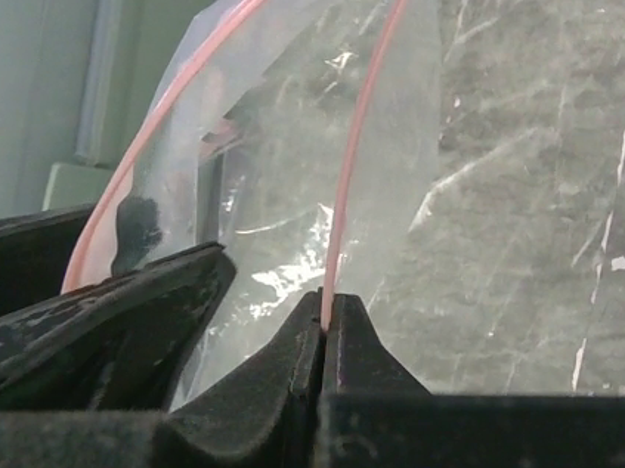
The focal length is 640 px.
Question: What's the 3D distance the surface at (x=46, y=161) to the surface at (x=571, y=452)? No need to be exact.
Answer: 474 mm.

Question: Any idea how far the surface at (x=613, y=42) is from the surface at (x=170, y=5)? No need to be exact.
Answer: 322 mm.

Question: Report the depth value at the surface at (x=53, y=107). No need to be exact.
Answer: 455 mm.

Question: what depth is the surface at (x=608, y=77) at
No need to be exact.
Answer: 284 mm.

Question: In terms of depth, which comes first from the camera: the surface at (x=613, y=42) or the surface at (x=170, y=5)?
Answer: The surface at (x=613, y=42).

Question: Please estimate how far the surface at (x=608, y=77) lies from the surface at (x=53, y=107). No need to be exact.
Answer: 358 mm.

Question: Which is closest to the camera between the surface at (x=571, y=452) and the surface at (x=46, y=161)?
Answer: The surface at (x=571, y=452).

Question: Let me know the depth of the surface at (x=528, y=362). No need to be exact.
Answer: 305 mm.

